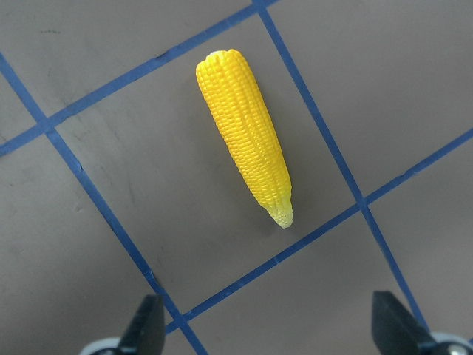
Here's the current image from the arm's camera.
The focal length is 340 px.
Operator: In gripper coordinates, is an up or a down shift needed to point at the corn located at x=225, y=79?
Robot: up
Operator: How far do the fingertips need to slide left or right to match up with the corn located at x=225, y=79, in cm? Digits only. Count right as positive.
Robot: -2.4
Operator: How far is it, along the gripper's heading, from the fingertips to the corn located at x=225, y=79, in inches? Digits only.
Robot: 6.2
